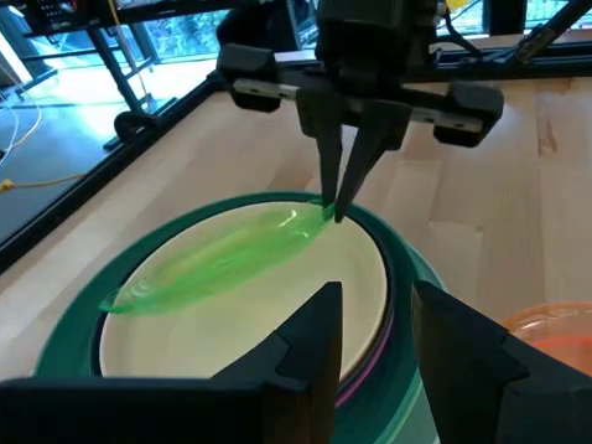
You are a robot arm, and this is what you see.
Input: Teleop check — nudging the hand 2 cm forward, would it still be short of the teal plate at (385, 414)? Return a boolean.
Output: True
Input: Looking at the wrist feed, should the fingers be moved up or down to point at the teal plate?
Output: Down.
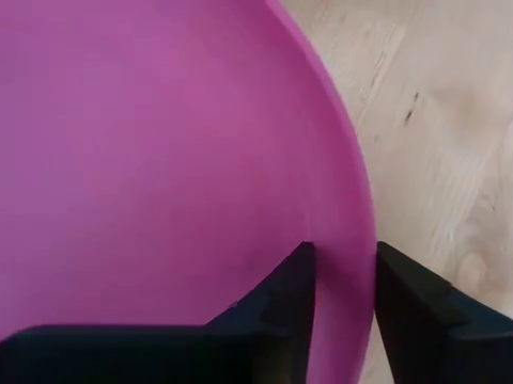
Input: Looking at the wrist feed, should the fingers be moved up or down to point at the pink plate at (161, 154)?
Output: Up.
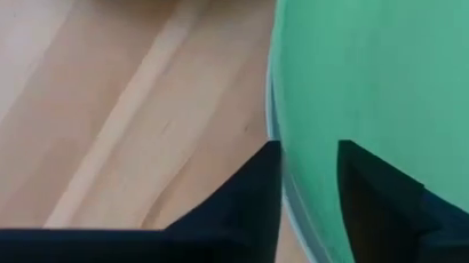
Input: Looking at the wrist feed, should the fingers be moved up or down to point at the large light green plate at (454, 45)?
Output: Up.
